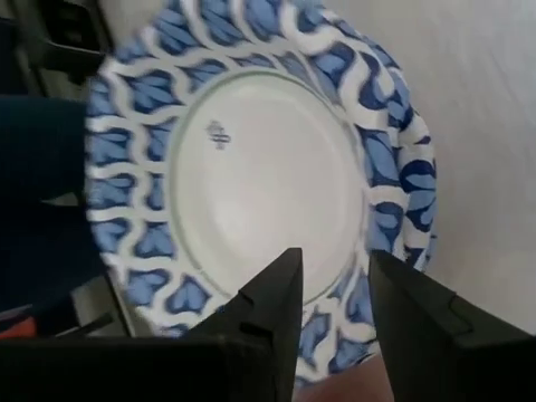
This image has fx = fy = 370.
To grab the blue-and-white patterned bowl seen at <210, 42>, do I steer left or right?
left

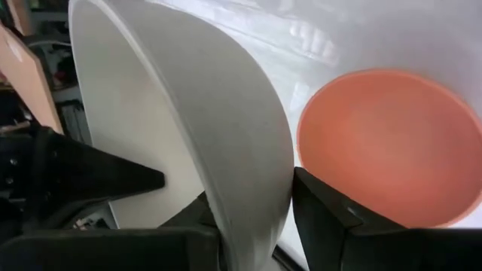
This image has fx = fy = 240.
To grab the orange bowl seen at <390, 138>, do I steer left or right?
right

